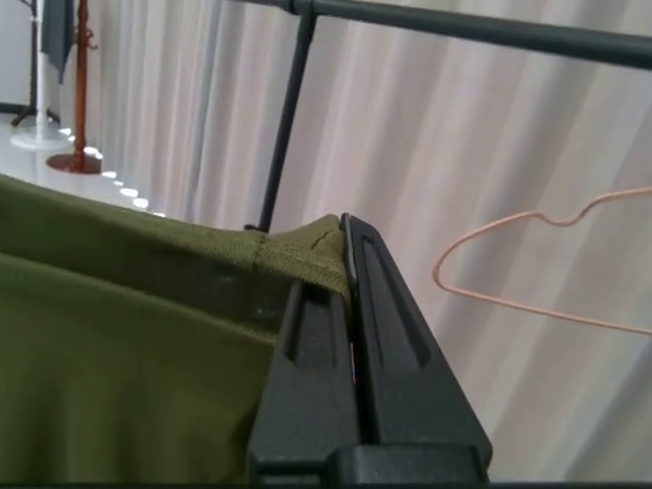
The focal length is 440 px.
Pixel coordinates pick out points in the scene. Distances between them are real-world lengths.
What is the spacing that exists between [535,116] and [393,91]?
16.38 inches

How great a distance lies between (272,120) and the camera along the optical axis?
165.5 centimetres

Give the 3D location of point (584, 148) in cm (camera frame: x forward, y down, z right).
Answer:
(98.4, -20.9, 56.4)

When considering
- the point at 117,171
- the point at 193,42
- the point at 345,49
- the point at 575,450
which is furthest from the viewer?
the point at 117,171

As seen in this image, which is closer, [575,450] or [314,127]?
[575,450]

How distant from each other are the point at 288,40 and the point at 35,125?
281.3 centimetres

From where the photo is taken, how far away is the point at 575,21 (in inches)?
36.74

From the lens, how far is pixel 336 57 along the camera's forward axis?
1.447m

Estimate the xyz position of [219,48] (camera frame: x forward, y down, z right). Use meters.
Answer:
(1.825, -0.825, -0.448)

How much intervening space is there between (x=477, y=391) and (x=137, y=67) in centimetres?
232.1

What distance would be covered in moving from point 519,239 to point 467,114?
34.7cm

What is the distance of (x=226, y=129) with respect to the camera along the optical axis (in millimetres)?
1916

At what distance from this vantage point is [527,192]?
42.49 inches

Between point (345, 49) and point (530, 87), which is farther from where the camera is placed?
point (345, 49)

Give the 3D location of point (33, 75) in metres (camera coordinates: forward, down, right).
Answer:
(3.333, -1.339, -2.313)

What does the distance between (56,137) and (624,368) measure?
367.7cm

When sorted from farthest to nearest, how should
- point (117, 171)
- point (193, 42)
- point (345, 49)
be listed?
1. point (117, 171)
2. point (193, 42)
3. point (345, 49)

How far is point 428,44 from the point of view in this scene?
1207 millimetres

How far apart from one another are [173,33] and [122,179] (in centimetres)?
111.1

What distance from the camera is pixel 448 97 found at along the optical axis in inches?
47.21

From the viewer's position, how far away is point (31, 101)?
3.451m

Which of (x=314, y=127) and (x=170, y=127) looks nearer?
(x=314, y=127)

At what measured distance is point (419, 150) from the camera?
50.72 inches
